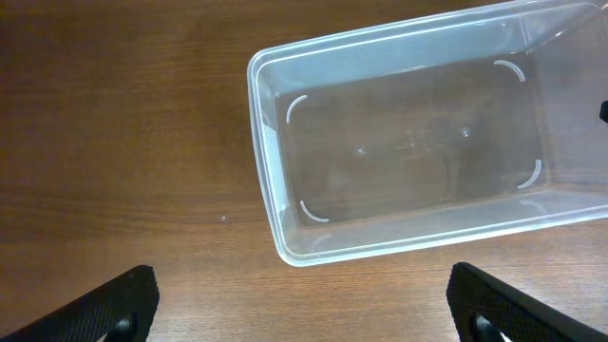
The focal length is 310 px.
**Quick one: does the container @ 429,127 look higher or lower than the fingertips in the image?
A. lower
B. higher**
B.

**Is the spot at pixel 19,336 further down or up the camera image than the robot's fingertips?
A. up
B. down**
B.

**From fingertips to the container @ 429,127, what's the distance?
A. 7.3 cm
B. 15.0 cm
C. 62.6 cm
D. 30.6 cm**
D.

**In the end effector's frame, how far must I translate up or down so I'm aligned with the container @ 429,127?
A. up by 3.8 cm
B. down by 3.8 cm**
B.

